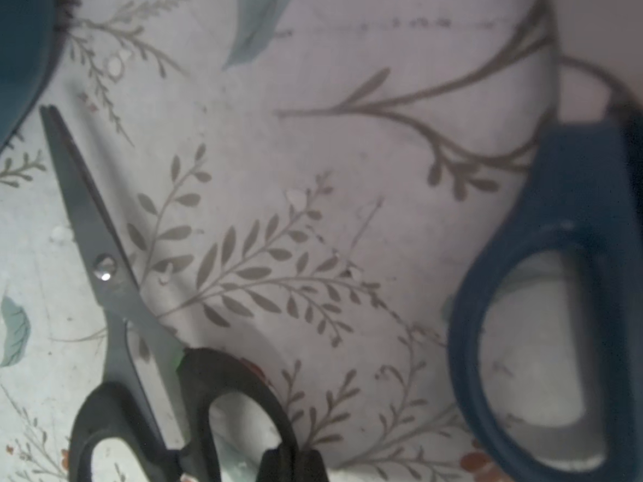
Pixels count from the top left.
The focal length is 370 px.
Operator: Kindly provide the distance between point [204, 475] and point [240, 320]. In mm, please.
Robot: Around 42 mm
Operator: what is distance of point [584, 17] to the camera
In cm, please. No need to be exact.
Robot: Around 7 cm
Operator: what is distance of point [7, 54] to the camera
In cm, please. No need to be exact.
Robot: Around 8 cm
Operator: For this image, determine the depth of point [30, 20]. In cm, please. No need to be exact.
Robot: Around 8 cm
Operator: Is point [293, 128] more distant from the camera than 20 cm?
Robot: Nope
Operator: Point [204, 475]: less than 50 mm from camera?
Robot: Nope
